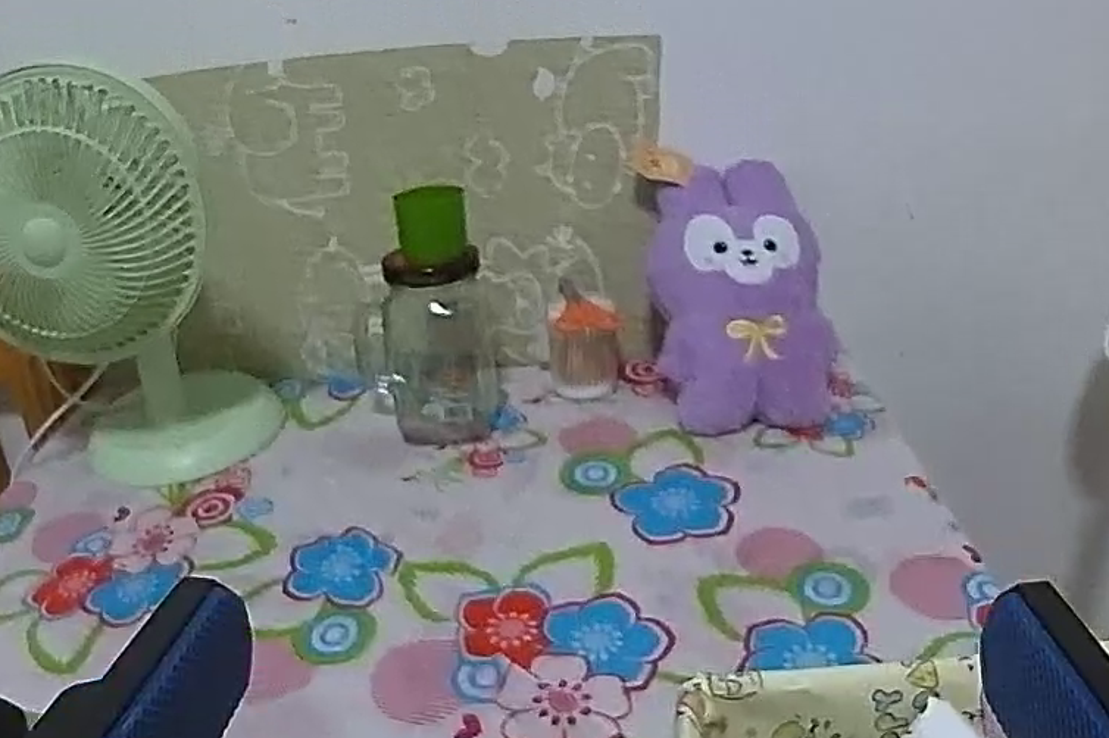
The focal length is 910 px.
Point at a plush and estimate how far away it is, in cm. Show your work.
Position in the image: (731, 271)
Edge pixels: (658, 306), (817, 290)
Size in pixels = sqrt((817 - 658)^2 + (306 - 290)^2) = 160 px
True size: about 12.3 cm
Distance = focal length * true size / size in pixels = 910 * 12.3 / 160 = 70.0 cm
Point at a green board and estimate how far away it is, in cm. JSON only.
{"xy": [314, 144], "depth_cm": 72.2}
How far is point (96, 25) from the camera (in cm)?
65.9
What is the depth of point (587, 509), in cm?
58.8
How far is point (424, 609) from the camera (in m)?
0.491
